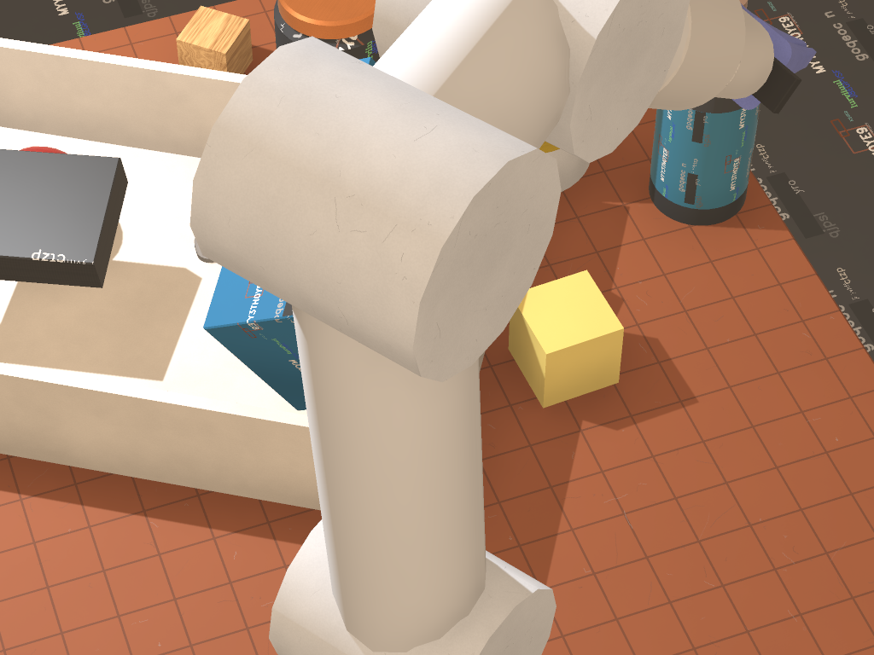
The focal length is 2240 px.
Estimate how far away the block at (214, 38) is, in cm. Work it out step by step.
Physical size ≈ 4.8 cm
Edge pixels: (180, 34), (251, 44)
Size in pixels = √((251 - 180)² + (44 - 34)²) = 72 px
Distance from the camera = focal length · physical size / size in pixels = 2240 · 4.8 / 72 = 149.3 cm
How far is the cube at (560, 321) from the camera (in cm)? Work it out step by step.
Physical size ≈ 6.9 cm
Edge pixels: (547, 282), (584, 393)
Size in pixels = √((584 - 547)² + (393 - 282)²) = 117 px
Distance from the camera = focal length · physical size / size in pixels = 2240 · 6.9 / 117 = 132.1 cm
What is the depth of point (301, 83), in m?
0.772
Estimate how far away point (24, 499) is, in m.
1.267
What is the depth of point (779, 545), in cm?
124.7
